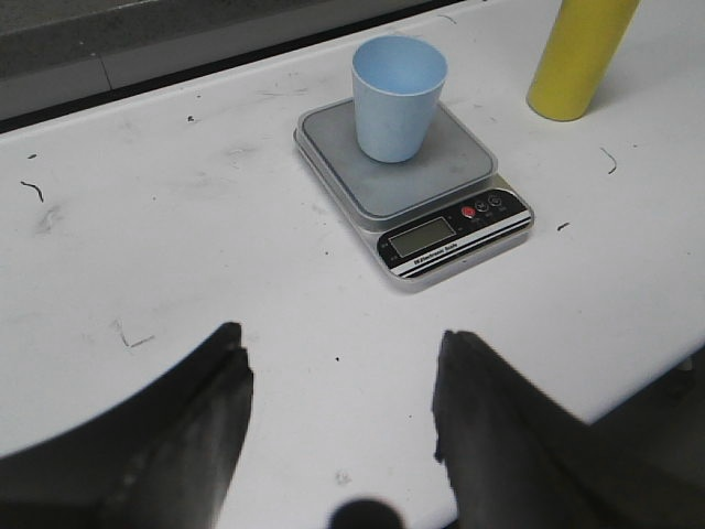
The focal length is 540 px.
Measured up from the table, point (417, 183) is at 3.7cm.
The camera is 36.7cm above the table.
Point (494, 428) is 27.7cm above the table.
